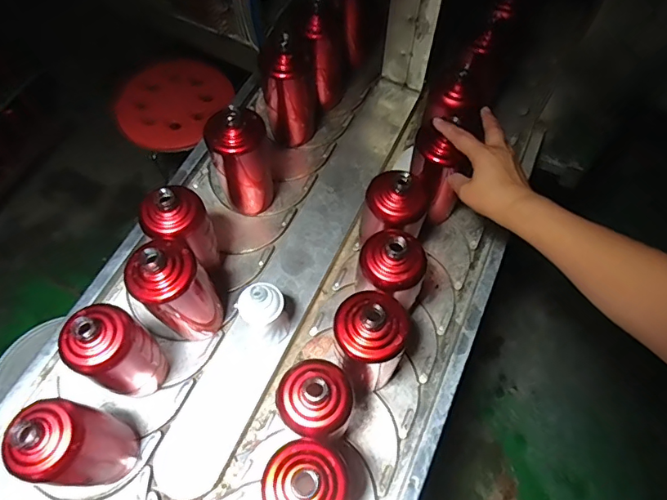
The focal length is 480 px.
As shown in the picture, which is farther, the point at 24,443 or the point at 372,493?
the point at 372,493

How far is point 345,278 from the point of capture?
74.4 centimetres

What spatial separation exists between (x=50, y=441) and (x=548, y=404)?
48.18 inches

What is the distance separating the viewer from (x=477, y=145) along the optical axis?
561 millimetres

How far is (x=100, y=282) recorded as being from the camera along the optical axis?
0.727 metres

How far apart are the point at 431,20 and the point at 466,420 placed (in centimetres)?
100.7

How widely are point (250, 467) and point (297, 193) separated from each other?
424mm

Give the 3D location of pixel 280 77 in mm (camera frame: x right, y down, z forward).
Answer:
(-80, -261, 732)

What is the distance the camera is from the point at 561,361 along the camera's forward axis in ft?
4.450

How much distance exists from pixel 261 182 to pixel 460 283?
342 mm

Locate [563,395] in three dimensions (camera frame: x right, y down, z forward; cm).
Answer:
(62.4, 39.3, 131.2)

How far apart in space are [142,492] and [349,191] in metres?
0.515

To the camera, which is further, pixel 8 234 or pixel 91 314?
pixel 8 234

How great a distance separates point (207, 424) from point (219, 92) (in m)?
0.951

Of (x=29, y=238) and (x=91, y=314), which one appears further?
(x=29, y=238)

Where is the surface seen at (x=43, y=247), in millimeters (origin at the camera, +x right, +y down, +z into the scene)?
(-977, -10, 1633)

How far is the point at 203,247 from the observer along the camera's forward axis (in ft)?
2.182

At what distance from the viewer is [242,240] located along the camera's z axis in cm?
77.6

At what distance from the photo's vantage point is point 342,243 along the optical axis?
2.504 ft

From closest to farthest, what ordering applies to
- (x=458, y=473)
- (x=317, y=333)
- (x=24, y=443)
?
(x=24, y=443)
(x=317, y=333)
(x=458, y=473)

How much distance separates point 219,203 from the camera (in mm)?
808

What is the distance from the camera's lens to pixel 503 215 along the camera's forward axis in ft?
1.701

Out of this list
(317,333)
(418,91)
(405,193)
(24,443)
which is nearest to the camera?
(24,443)
